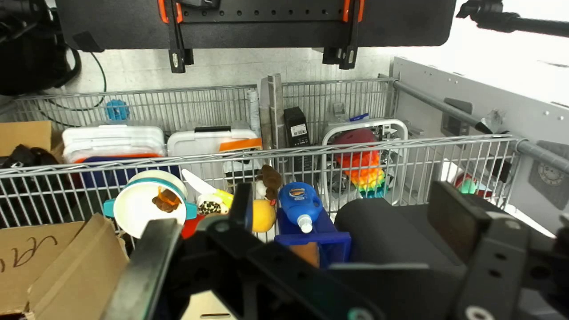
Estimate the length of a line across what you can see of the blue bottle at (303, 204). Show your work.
Physical span ≈ 6.9 cm
Opposite edges: (286, 214), (318, 197)
Span in pixels = sqrt((318 - 286)^2 + (214 - 197)^2) = 36 px
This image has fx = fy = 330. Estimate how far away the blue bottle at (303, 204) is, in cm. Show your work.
Distance = focal length * physical span / span in pixels = 330 * 6.9 / 36 = 63.2 cm
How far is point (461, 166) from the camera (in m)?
0.805
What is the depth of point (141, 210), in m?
0.617
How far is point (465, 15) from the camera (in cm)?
47.0
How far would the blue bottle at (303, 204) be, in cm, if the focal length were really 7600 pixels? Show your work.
Distance = focal length * physical span / span in pixels = 7600 * 6.9 / 36 = 1456.7 cm
